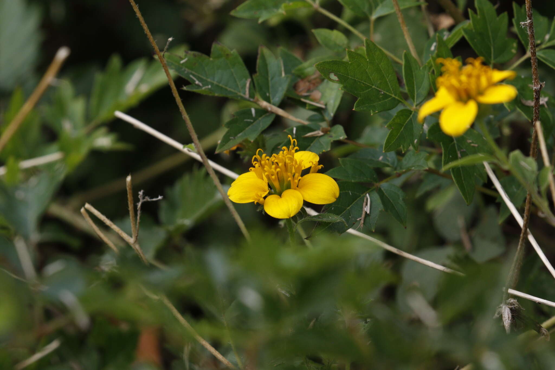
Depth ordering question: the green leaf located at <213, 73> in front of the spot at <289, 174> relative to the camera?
nope

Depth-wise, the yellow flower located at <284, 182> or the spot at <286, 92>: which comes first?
yellow flower located at <284, 182>

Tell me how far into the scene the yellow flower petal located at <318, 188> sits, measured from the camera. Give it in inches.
9

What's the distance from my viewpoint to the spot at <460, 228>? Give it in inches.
13

